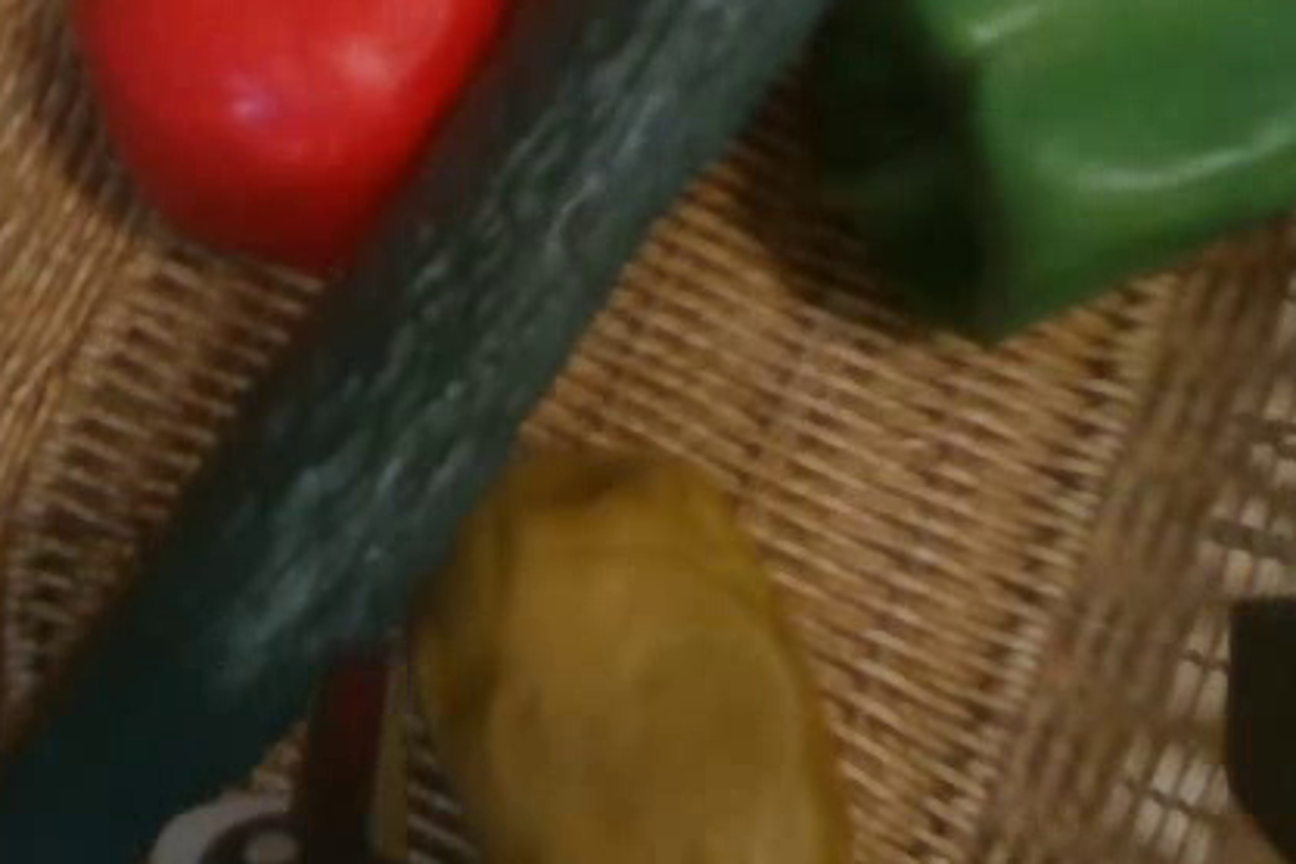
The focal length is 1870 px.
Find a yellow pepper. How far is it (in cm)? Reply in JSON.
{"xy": [641, 710], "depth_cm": 26.8}
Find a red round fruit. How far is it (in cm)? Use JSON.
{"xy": [287, 1], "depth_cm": 28.3}
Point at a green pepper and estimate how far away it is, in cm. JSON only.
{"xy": [1111, 57], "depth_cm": 28.0}
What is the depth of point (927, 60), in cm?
28.6
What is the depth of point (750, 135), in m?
0.340
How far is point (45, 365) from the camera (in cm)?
32.7
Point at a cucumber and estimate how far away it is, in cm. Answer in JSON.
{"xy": [613, 150], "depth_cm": 26.8}
